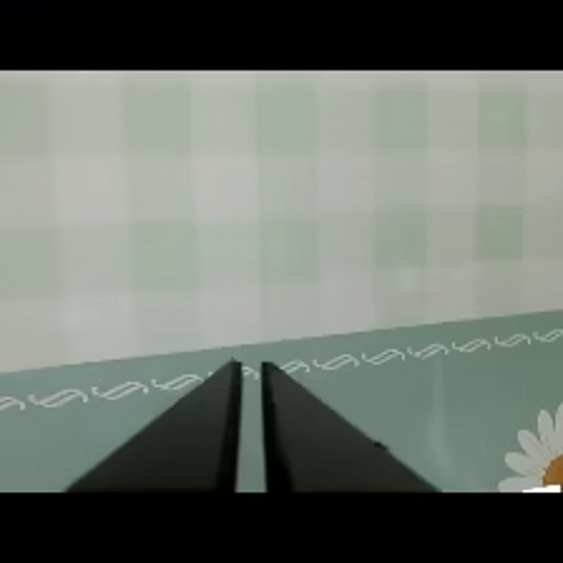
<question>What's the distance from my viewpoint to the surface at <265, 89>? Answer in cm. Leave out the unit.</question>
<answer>36.4</answer>
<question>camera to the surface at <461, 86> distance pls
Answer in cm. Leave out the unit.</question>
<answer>40.3</answer>
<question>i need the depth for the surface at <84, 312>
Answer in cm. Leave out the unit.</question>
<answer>34.8</answer>
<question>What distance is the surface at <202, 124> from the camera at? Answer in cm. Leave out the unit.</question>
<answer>35.5</answer>
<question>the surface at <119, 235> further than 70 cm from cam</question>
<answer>Nope</answer>
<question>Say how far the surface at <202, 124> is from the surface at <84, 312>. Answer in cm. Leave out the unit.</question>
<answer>13.0</answer>
